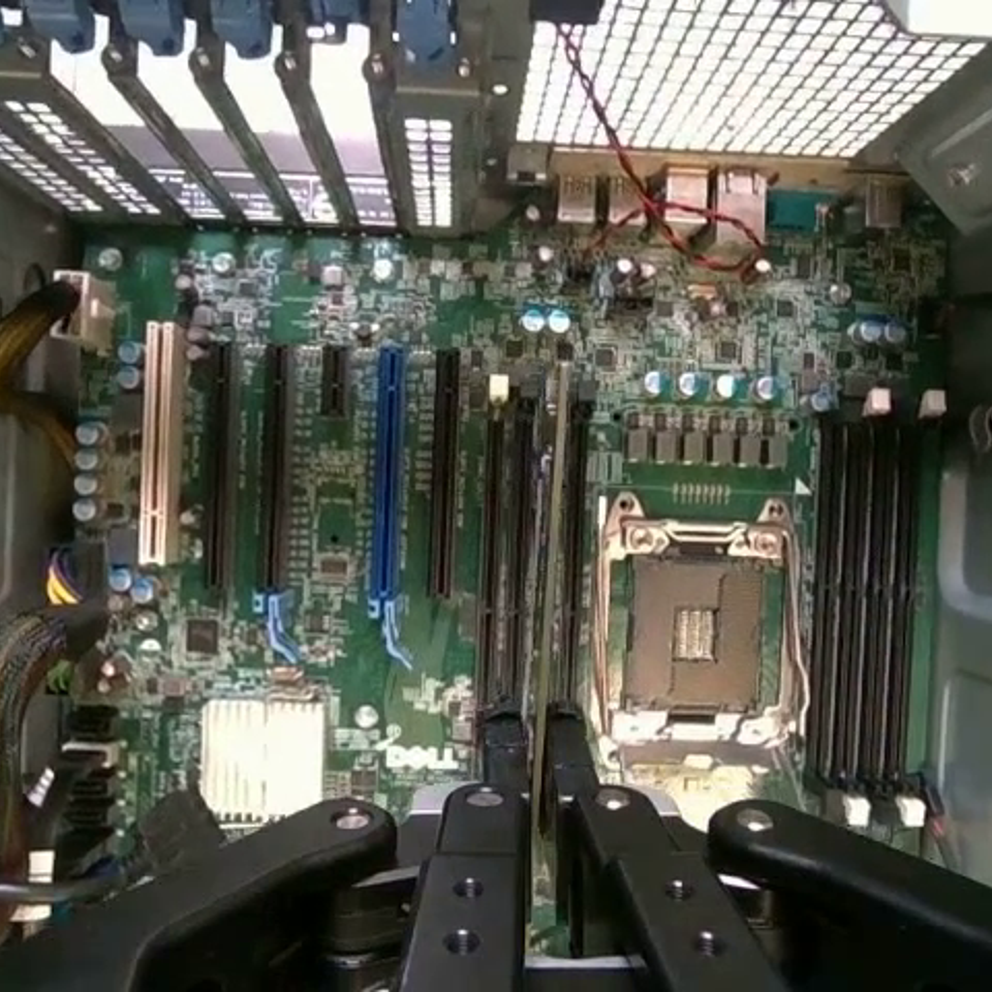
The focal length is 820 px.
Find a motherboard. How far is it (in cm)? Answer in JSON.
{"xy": [410, 486], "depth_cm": 30.0}
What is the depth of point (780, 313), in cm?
30.1
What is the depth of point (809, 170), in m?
0.271
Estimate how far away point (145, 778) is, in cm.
29.9
